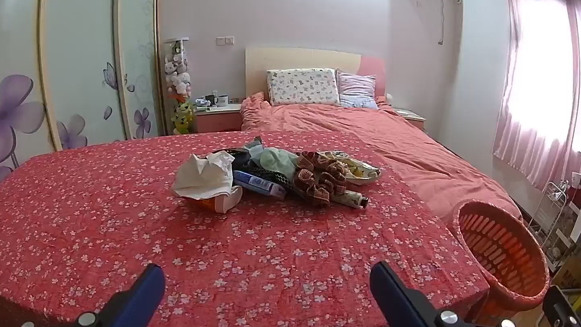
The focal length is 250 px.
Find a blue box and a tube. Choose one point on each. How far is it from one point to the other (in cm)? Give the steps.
Blue box: at (258, 183), depth ~ 35.1 cm
Tube: at (355, 199), depth ~ 35.8 cm
Difference across the image ~ 14.7 cm
Depth difference = 35.8 - 35.1 = 0.7 cm
Total distance = sqrt(difference across the image**2 + depth difference**2) = sqrt(14.7**2 + 0.7**2) = 14.7 cm
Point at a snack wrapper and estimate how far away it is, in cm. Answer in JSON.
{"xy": [359, 169], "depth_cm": 44.4}
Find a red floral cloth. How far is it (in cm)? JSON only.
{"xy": [230, 258], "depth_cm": 28.1}
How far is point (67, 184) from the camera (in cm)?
42.3
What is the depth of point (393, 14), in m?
1.901
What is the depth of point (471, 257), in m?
0.271
